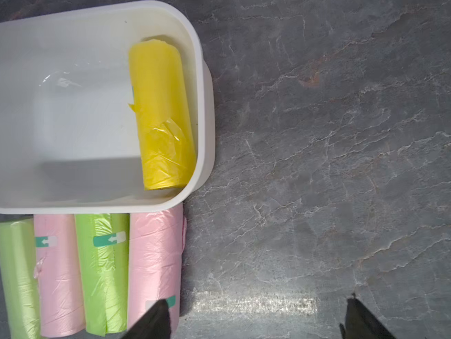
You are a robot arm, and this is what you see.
Which is closer to the fingertips of the gripper in this image, the yellow roll @ [160, 107] or the green roll @ [13, 233]?
[1] the yellow roll
[2] the green roll
Answer:
[1] the yellow roll
Seen in this image, does the pink roll @ [57, 275] lie left or right of the gripper?
[1] right
[2] left
Answer:
[2] left
With respect to the pink roll @ [57, 275], does the yellow roll @ [160, 107] appear down or up in the frame?
[1] down
[2] up
Answer:
[2] up
